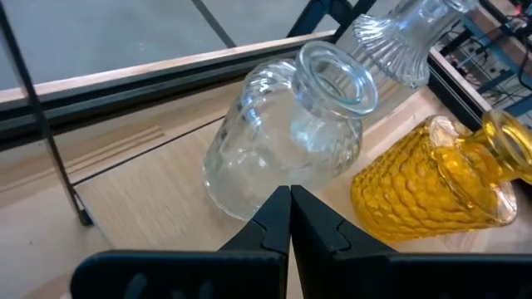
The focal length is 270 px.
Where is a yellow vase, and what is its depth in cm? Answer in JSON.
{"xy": [432, 187], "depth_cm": 14.9}
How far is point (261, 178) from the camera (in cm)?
13.0
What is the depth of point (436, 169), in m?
0.147
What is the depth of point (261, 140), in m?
0.118
